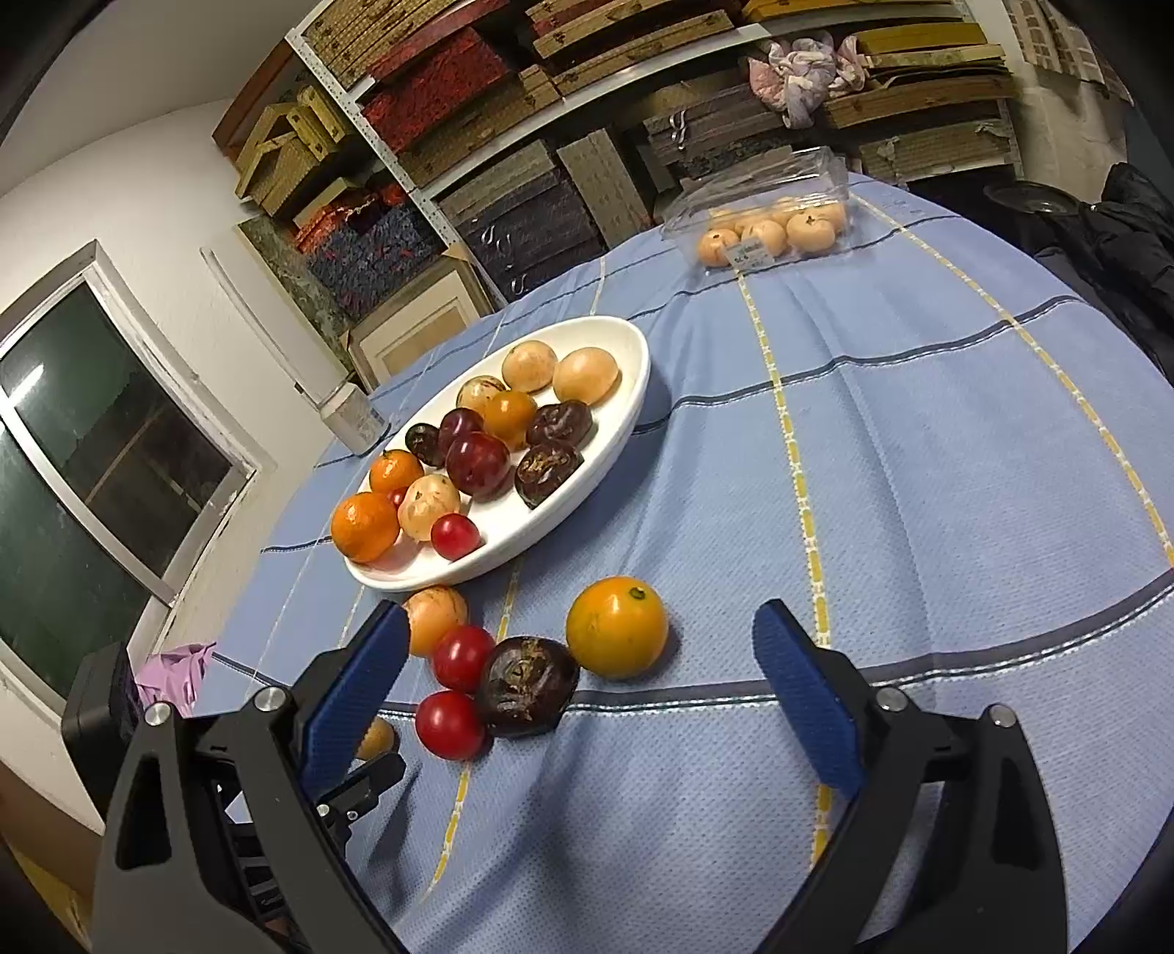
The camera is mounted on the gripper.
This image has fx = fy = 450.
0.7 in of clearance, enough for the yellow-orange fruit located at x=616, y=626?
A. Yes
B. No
B.

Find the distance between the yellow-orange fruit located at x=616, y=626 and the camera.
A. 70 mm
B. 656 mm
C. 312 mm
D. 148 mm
D.

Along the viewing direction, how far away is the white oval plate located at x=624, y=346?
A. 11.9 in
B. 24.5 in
A.

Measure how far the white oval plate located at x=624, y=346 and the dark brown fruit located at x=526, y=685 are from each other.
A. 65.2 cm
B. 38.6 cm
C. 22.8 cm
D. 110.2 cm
C.

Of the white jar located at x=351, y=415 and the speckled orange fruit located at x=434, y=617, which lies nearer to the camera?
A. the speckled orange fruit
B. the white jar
A.

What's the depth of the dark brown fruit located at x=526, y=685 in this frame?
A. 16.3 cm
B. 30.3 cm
A.

